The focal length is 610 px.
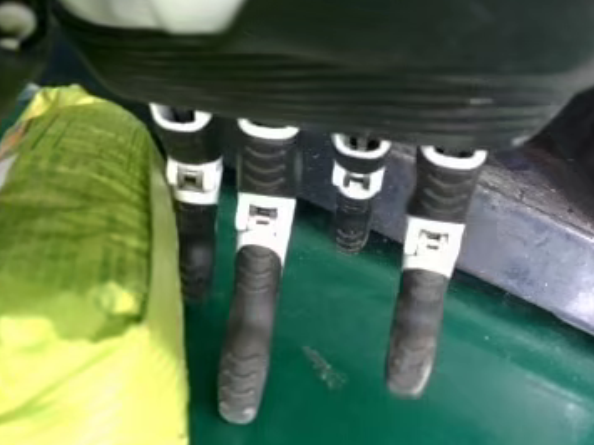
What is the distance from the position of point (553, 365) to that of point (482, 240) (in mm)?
60

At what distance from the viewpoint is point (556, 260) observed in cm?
23.4

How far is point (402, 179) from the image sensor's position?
0.825 ft

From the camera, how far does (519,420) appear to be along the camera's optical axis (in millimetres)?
178

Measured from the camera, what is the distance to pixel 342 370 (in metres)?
0.180

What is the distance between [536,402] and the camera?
0.615 feet

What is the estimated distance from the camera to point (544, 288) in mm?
237

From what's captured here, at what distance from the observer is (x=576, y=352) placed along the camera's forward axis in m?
0.219

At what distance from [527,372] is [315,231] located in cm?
10.1

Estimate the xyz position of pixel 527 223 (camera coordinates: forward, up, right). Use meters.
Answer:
(0.236, 0.000, 0.093)

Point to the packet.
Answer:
(57, 377)

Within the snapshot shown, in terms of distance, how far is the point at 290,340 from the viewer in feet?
0.610

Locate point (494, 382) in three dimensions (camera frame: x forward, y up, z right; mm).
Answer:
(192, -53, 65)
